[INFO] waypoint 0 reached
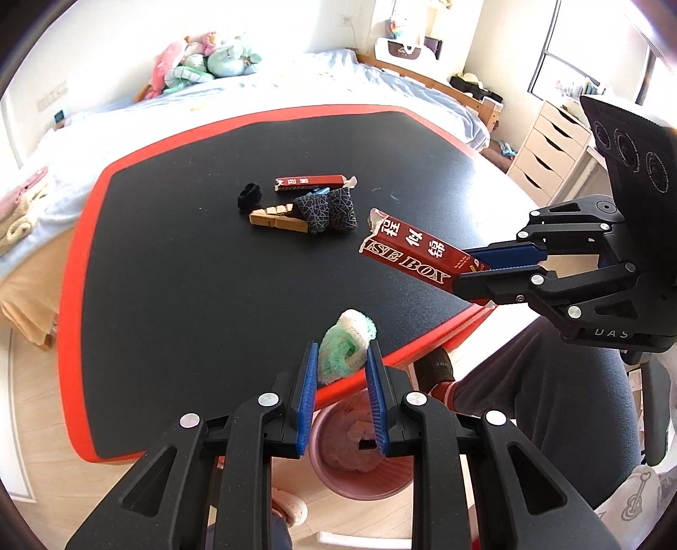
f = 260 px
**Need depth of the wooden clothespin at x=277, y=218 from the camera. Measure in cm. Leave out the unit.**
24.2

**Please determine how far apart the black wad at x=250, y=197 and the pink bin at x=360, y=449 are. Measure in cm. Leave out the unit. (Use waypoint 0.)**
56.2

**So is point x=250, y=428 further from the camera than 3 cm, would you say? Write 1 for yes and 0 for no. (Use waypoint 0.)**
1

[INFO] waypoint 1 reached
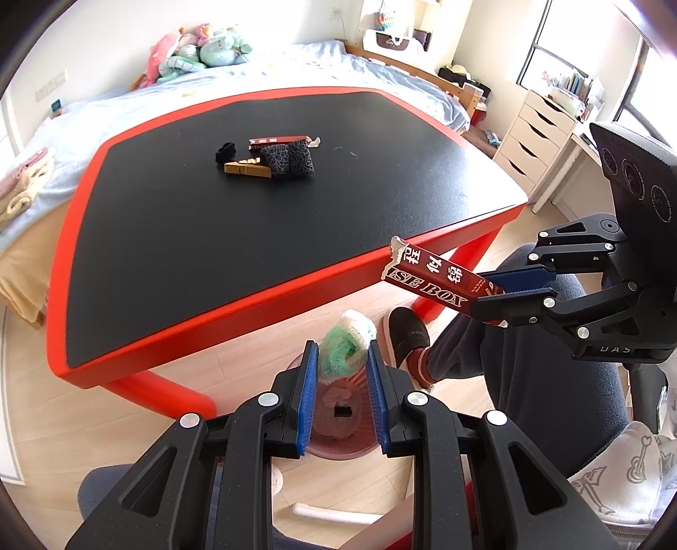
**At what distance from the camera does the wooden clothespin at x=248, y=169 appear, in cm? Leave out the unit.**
26.3

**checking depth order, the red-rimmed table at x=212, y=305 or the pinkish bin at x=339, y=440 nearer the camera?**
red-rimmed table

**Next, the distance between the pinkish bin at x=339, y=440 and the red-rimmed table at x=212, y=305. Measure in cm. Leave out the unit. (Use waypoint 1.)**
47.0

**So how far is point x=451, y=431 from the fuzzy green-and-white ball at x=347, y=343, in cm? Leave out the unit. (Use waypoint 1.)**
6.3

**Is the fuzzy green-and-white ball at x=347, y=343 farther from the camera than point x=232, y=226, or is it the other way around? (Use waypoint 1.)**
point x=232, y=226

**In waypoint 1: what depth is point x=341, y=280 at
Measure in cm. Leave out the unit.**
22.6

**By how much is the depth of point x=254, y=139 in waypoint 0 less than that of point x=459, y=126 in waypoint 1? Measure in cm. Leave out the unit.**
43.6

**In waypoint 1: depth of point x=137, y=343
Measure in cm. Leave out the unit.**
15.4

